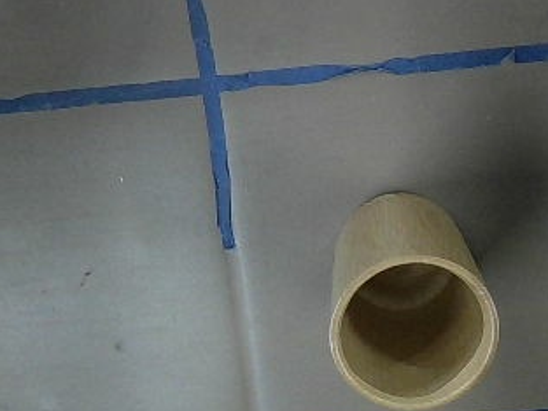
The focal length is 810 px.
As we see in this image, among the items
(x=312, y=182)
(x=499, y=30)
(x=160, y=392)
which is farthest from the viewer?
(x=160, y=392)

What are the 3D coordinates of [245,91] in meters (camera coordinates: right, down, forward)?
(-0.016, -0.067, 0.490)

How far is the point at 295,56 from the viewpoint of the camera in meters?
0.48

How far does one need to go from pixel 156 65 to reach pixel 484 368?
258 mm

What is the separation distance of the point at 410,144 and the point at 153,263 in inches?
7.00

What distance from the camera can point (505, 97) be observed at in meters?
0.47

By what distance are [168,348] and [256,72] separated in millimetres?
188

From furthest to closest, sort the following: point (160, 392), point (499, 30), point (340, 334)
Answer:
point (160, 392)
point (499, 30)
point (340, 334)

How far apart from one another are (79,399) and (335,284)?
224 millimetres

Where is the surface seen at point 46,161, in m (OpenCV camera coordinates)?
(-0.136, -0.026, 0.512)

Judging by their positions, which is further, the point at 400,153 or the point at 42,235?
the point at 42,235

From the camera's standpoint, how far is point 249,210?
507mm

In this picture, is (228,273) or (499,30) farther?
(228,273)

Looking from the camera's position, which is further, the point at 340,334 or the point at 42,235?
the point at 42,235

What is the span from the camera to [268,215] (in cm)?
50.7

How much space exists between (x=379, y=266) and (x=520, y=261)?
0.536 ft

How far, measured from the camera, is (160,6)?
48.3 cm

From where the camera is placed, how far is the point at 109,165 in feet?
1.67

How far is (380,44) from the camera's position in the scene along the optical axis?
0.47 m

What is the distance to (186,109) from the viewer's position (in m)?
0.50

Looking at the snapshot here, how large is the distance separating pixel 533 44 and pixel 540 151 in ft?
0.21

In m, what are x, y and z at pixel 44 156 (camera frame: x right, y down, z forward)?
(-0.137, -0.029, 0.511)

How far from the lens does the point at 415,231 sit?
412 mm
